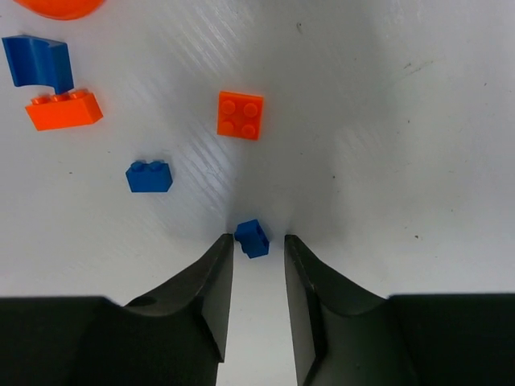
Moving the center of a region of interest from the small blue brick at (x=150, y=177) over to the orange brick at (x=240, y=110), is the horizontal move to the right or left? Right.
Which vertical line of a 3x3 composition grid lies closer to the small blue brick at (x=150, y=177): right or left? Left.
